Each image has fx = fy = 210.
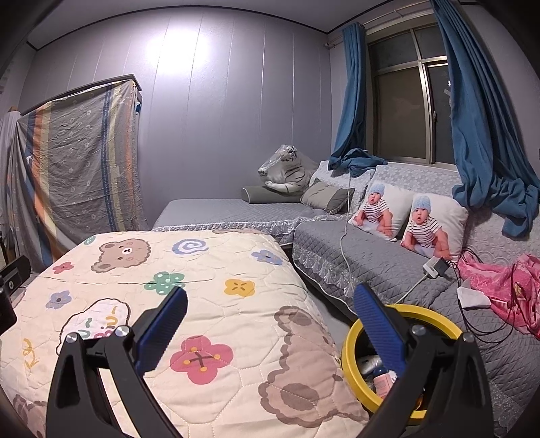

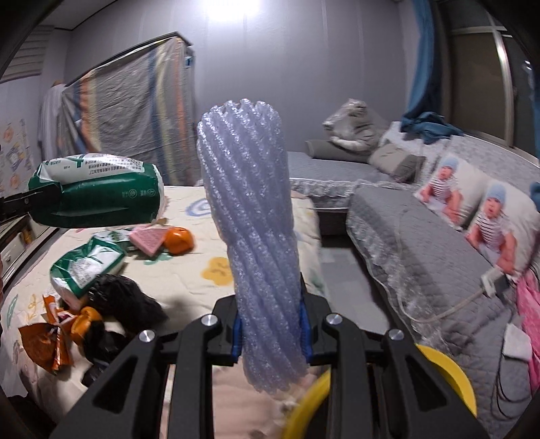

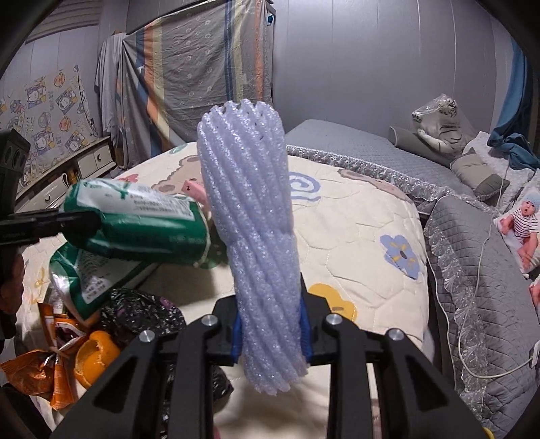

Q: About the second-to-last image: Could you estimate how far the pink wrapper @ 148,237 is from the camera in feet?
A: 1.2
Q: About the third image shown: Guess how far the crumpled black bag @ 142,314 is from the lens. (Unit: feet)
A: 0.4
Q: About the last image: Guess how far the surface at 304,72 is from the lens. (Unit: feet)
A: 4.7
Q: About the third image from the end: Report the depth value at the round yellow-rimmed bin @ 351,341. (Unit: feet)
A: 0.9
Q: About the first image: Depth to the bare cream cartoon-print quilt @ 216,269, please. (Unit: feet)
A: 1.5
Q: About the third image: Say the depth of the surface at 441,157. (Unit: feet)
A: 3.9
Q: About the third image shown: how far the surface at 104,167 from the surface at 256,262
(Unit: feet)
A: 9.2
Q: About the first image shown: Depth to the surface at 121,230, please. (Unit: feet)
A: 4.5
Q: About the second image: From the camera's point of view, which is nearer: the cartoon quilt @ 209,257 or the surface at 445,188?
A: cartoon quilt @ 209,257
